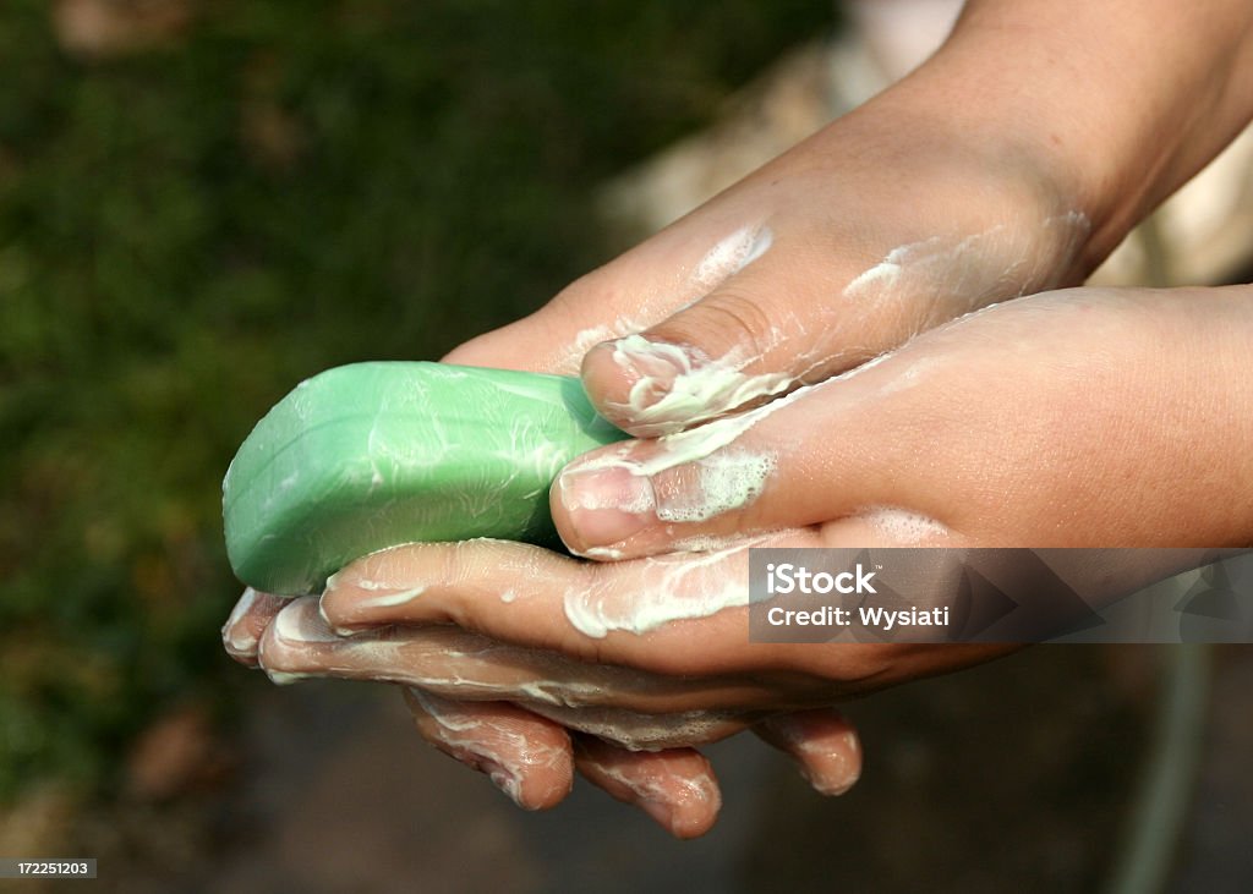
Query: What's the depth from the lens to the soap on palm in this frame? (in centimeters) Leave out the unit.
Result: 27
